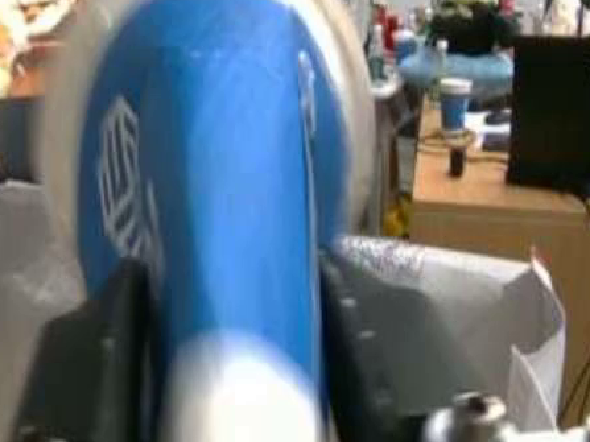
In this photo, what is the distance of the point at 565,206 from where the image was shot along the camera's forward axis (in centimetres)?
145.4

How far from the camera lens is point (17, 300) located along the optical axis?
1.029 ft

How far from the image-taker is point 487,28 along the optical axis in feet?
8.59

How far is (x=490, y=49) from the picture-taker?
264.4 cm

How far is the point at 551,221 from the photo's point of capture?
1.43 m

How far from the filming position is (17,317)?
314mm

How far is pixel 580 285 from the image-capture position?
1431 mm

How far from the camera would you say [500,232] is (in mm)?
1454

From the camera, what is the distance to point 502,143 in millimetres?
1859
